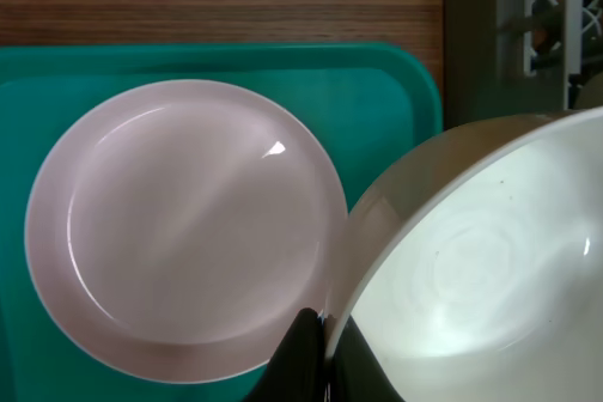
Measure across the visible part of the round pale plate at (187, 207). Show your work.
Physical span ~ 18.4 cm
Opposite edges: (143, 378), (220, 82)
Span in the image = sqrt((220 - 143)**2 + (378 - 82)**2) = 306 px
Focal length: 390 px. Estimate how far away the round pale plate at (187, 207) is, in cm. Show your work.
Depth = focal length * physical span / span in the image = 390 * 18.4 / 306 = 23.5 cm
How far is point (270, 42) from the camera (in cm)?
25.3
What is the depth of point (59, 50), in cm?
21.5
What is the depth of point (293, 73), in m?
0.26
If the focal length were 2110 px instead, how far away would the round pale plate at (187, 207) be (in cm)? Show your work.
Depth = focal length * physical span / span in the image = 2110 * 18.4 / 306 = 126.9 cm
